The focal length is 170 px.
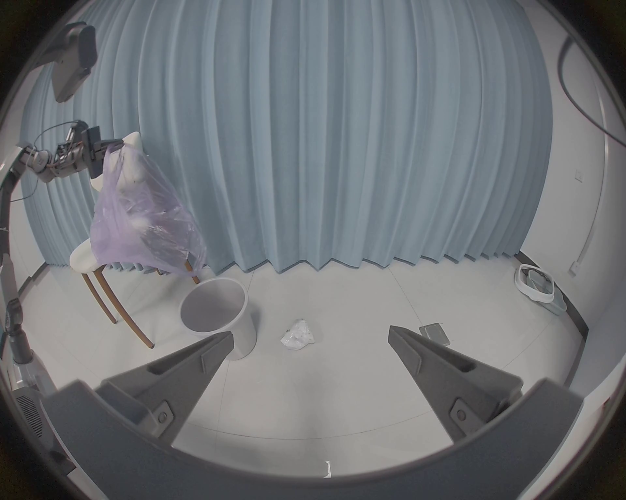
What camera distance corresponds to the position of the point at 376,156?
57.9cm

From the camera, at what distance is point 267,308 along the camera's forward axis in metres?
0.693

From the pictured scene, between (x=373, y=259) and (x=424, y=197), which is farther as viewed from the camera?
(x=373, y=259)

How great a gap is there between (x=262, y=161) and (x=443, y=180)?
79.8 centimetres

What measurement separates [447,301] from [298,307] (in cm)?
69.3

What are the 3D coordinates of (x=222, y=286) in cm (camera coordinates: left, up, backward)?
(31.8, -12.5, -54.9)

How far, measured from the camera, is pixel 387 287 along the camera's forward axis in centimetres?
74.6

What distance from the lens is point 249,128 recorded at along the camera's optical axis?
0.560m

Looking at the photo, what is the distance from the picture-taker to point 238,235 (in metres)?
0.762

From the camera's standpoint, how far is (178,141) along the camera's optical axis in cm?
49.5

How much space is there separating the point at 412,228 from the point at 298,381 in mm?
827

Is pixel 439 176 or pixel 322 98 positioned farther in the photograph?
pixel 439 176

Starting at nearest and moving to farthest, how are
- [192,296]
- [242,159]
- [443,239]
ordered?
1. [192,296]
2. [242,159]
3. [443,239]

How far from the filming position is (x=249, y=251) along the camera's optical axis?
2.750 feet

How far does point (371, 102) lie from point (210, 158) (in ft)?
2.269

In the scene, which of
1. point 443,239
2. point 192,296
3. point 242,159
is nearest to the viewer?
point 192,296

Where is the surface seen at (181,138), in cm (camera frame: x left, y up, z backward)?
(53.3, 45.9, -49.9)

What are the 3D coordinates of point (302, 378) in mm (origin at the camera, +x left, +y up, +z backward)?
(30, -385, -435)

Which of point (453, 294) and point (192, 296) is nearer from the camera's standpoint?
point (192, 296)

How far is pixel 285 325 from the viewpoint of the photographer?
61.2 centimetres

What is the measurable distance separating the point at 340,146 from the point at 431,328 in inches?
31.83

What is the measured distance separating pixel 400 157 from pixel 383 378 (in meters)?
0.810

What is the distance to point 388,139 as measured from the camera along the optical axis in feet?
1.826
